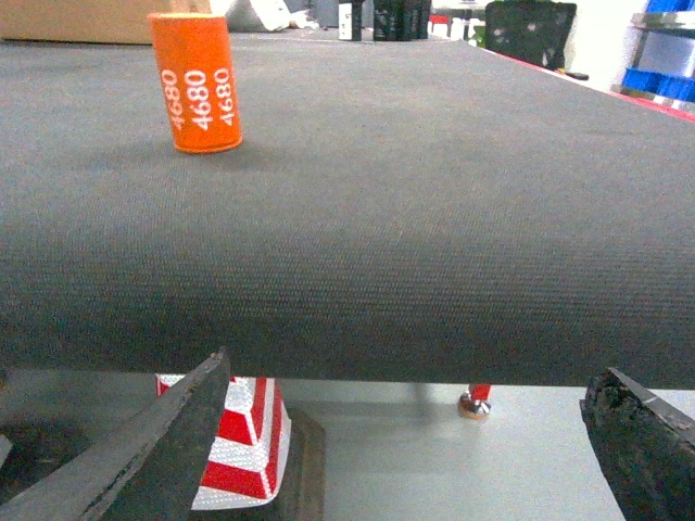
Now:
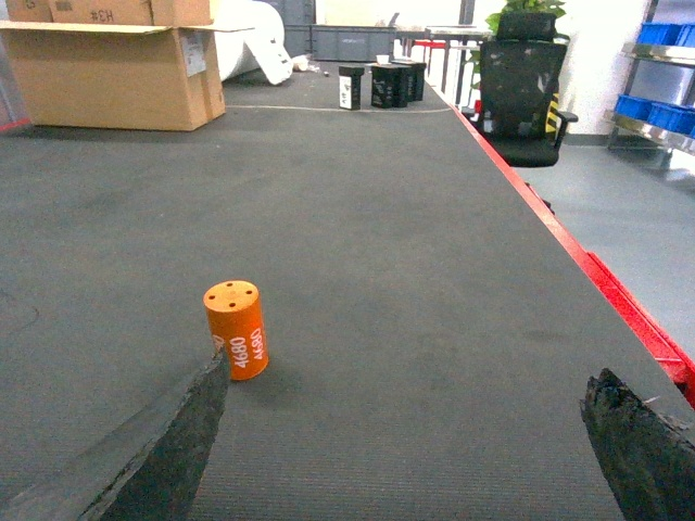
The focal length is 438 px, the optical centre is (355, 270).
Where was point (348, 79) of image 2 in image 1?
[348, 7]
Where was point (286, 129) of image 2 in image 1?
[279, 45]
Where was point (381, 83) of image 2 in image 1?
[384, 12]
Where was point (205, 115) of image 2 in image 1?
hidden
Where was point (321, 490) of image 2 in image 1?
[309, 225]
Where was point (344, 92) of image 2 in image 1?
[344, 22]
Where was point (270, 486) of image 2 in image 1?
[231, 223]
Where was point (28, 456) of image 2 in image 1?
out of view
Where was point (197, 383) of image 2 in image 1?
on the gripper
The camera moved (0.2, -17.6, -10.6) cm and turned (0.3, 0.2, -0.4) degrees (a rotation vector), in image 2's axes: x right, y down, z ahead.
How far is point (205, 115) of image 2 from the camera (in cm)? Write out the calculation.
In image 1: hidden, so can't triangulate
Estimated depth ≈ 122.9 cm
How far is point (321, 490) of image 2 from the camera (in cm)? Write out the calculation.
In image 1: (309, 225)
Lens distortion: small
Without the rotation = (309, 225) rotated by (-0.3, -0.2, 0.4) degrees = (308, 227)
Parallax in y = 227 - 490 = -263 px
Pixels from centre = 227 - 270 = -43 px
Depth = (focal length × move down - pixels from centre × move ahead) / parallax = (438 × (-17.6) - (-43) × (-10.6)) / (-263) = (-7708.8 - 455.8) / (-263) = -8164.6 / (-263) = 31.0 cm
